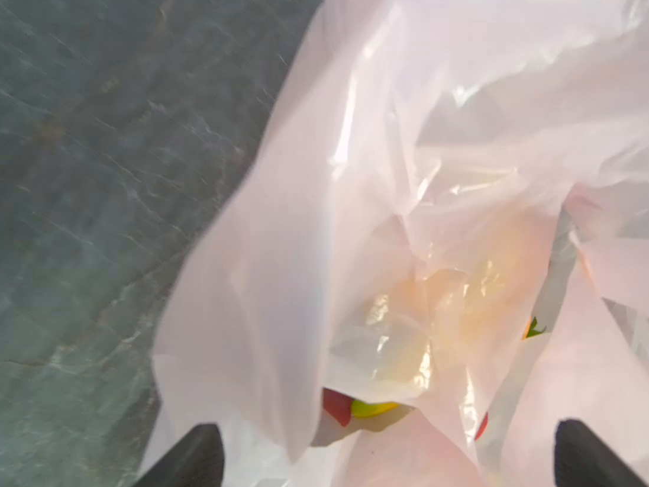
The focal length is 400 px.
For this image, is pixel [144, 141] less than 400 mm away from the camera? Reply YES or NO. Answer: YES
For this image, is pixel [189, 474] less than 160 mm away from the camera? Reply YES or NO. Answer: YES
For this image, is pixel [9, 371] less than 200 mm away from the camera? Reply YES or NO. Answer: NO
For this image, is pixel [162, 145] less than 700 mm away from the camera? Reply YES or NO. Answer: YES
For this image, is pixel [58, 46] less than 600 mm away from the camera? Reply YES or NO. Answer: YES
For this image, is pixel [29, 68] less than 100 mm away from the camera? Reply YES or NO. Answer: NO
